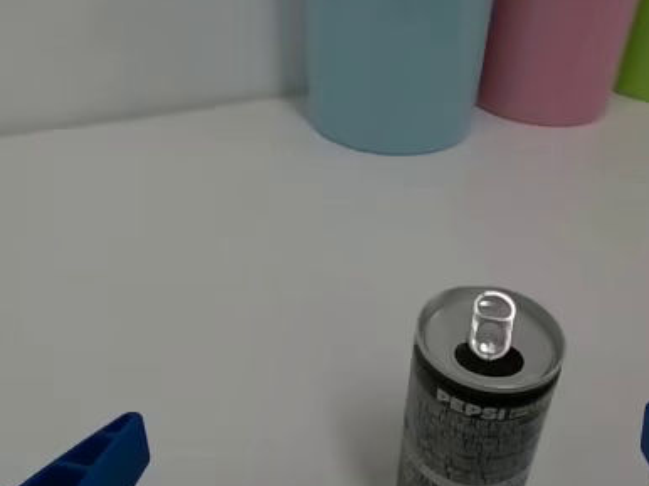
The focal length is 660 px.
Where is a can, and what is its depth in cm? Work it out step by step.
Position in the image: (481, 421)
Endpoints: (406, 409), (540, 436)
Size in pixels = √((540 − 406)² + (436 − 409)²) = 137 px
Physical size ≈ 4.8 cm
Depth = focal length × physical size ÷ size in pixels = 660 × 4.8 ÷ 137 = 23.1 cm
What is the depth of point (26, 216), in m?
0.45
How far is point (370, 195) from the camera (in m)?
0.50
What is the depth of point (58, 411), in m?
0.31
